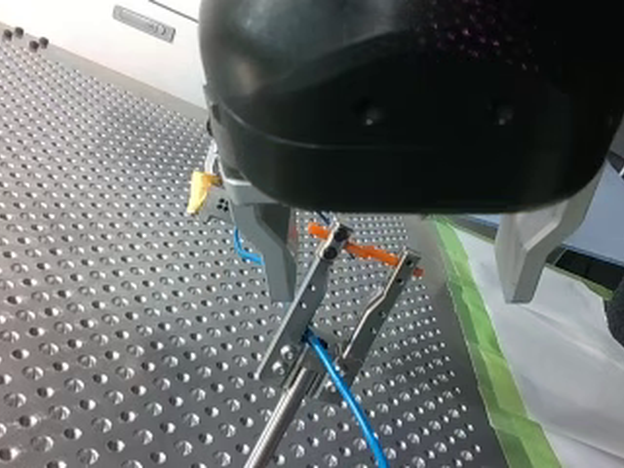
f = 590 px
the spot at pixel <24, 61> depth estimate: 68.0 centimeters
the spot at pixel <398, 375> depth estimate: 43.4 centimeters
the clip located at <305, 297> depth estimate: 18.8 centimeters
